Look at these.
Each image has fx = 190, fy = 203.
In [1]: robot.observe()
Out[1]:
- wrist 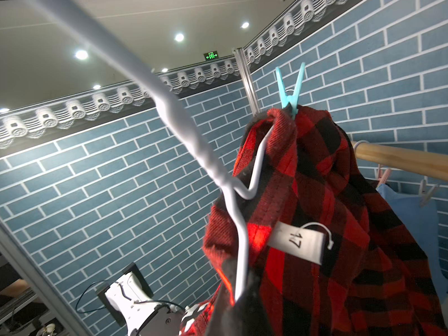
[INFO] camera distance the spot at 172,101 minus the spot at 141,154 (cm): -66.9
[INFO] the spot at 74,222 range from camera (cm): 66.5
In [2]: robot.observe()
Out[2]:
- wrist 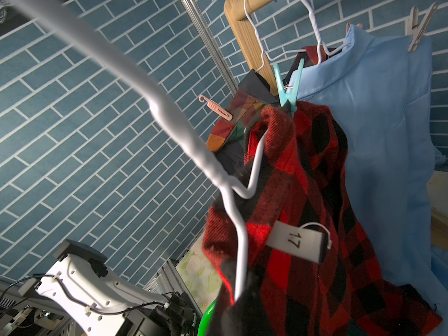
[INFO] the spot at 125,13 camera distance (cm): 62.3
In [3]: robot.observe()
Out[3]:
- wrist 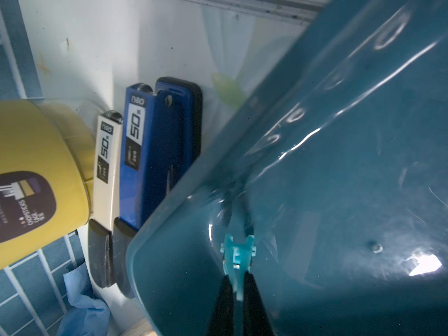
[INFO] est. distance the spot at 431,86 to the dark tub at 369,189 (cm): 4.5
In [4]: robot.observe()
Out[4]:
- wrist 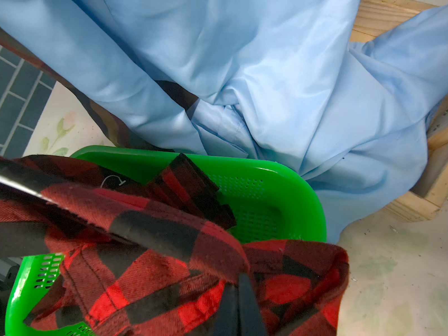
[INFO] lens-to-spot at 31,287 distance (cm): 24.4
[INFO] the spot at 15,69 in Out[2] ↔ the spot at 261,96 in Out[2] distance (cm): 63.6
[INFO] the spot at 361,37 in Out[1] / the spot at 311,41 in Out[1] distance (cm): 14.7
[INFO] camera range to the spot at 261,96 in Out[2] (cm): 37.1
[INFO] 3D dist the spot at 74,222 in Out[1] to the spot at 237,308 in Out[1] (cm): 79.7
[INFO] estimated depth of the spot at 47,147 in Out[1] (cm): 61.7
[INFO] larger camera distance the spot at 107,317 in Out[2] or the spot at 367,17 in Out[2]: spot at 367,17 in Out[2]
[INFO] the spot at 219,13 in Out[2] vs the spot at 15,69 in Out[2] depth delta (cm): 15.0
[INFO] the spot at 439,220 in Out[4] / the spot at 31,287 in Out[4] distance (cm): 51.3
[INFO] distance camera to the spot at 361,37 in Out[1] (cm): 47.8
